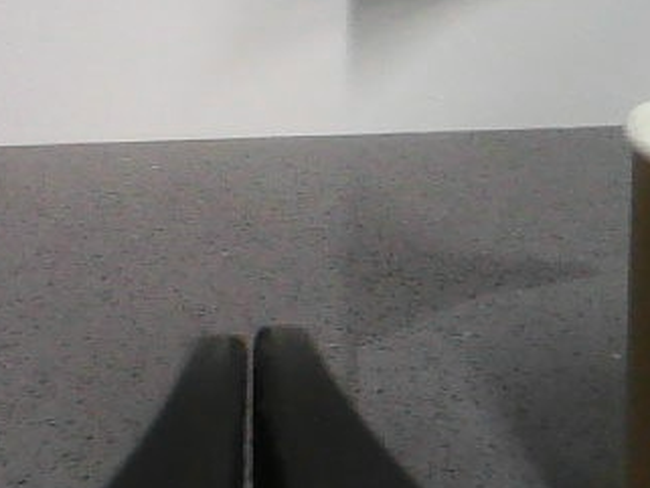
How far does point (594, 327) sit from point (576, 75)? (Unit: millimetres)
approx. 301 millimetres
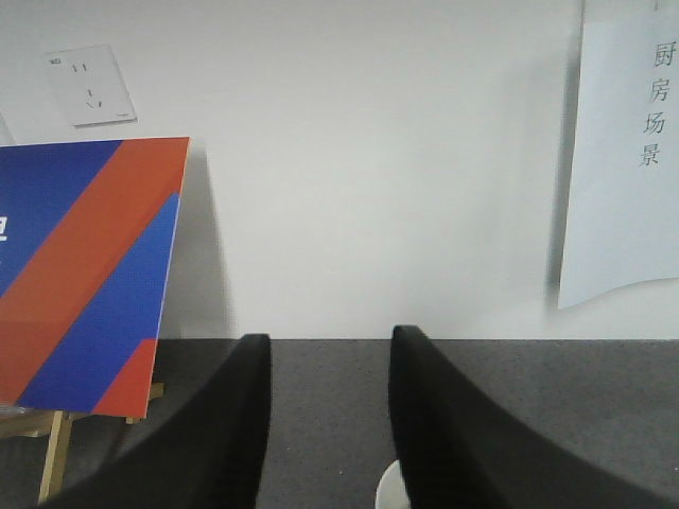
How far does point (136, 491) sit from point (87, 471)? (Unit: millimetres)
approx. 690 millimetres
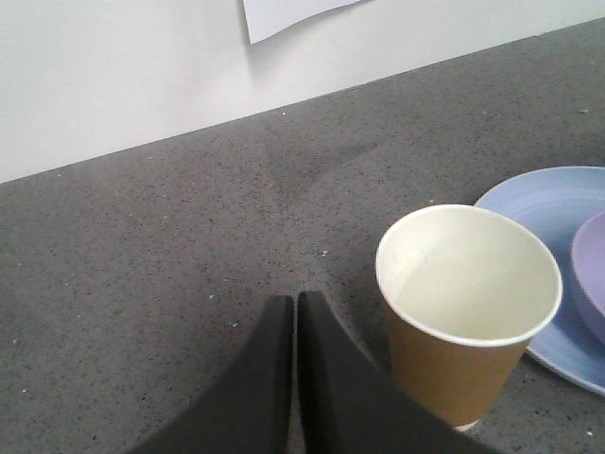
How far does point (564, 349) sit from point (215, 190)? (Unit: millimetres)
approx. 343 millimetres
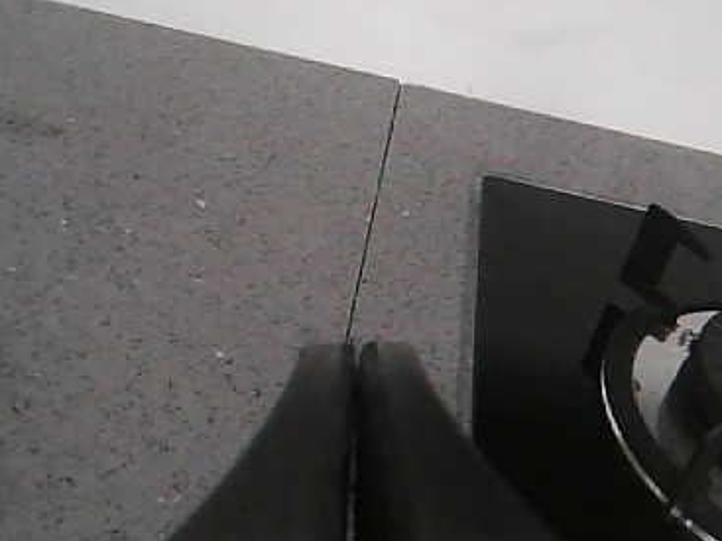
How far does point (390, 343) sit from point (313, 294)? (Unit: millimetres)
approx. 46 millimetres
